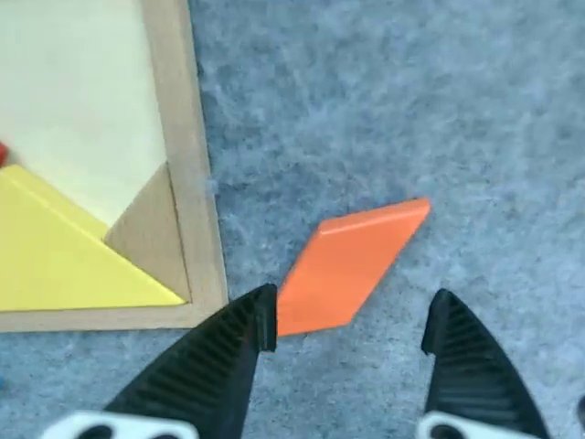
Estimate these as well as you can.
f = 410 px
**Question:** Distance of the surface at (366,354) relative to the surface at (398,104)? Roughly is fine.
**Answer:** 0.09 metres

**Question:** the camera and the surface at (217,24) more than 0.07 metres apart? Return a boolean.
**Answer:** true

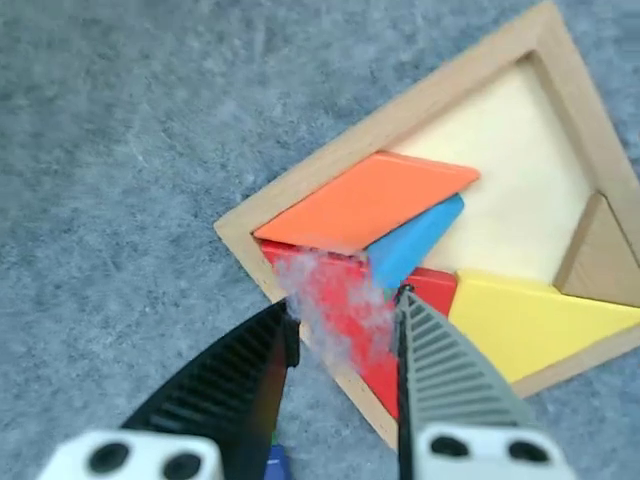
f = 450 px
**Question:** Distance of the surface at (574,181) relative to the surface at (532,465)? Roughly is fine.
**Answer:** 0.10 metres

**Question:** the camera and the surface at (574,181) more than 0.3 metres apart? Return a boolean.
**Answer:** false

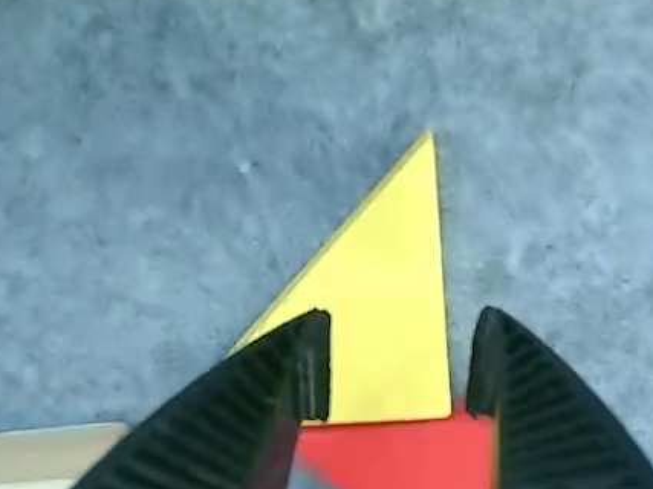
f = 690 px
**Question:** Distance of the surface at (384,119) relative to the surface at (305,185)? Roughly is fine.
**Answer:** 0.02 metres

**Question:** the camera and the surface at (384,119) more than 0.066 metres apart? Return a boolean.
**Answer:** true

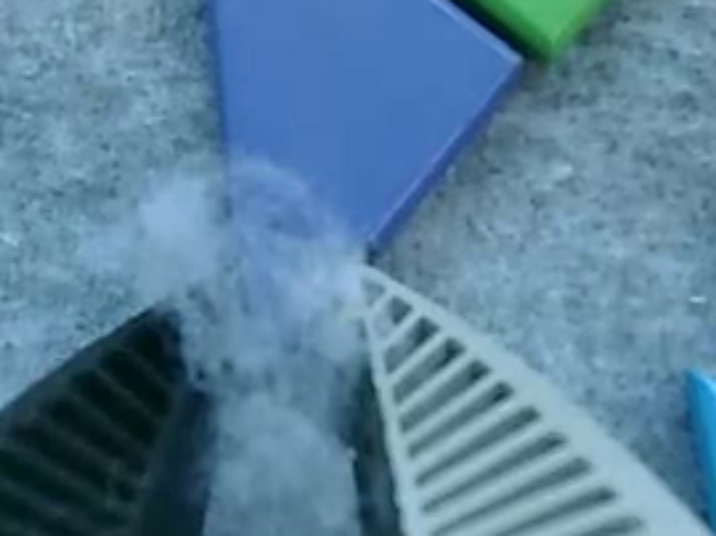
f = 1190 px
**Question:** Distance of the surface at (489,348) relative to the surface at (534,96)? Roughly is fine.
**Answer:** 0.04 metres

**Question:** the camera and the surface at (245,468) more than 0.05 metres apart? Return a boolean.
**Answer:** true

